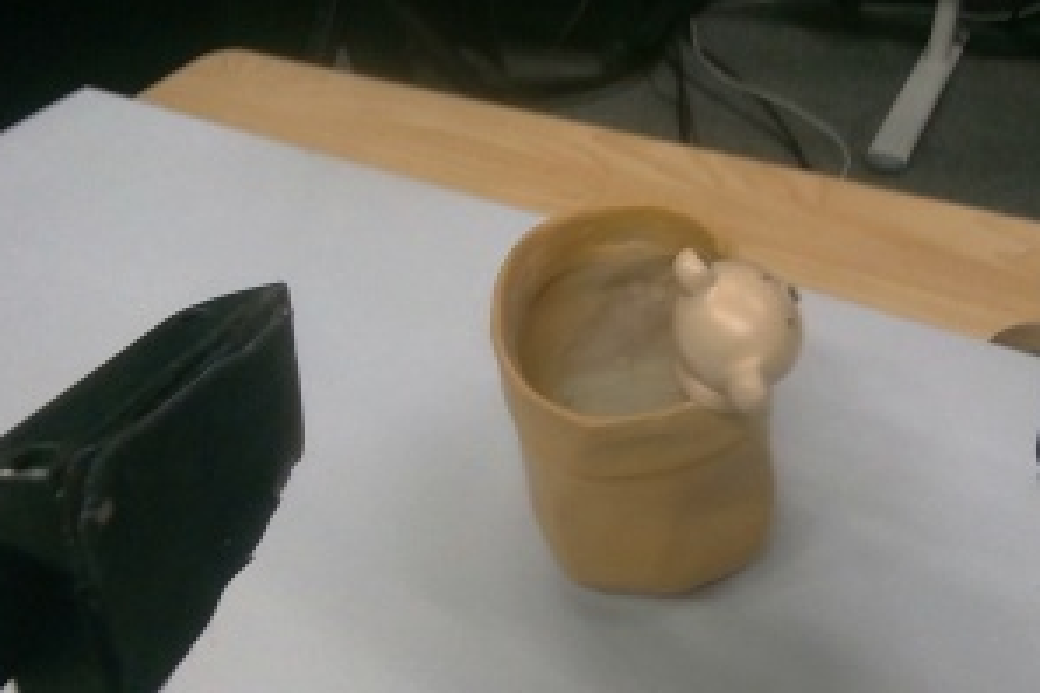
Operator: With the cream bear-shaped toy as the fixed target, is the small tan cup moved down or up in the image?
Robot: up
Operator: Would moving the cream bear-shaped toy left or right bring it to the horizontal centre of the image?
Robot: left
